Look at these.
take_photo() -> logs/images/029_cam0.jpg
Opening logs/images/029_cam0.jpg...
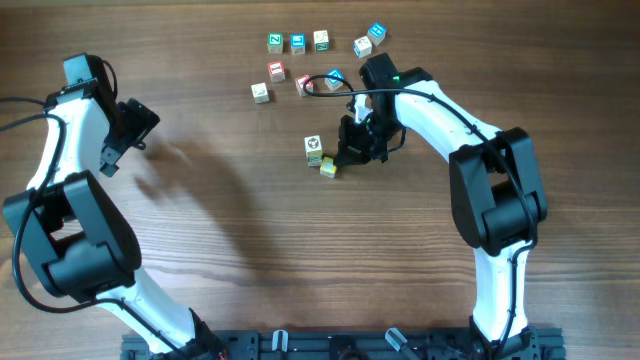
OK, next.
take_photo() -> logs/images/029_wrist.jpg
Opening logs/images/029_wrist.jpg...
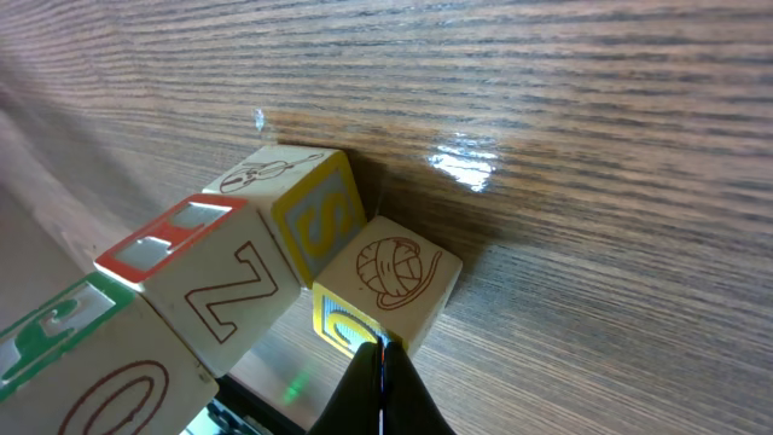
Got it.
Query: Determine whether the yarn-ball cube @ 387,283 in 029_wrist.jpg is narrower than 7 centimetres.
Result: yes
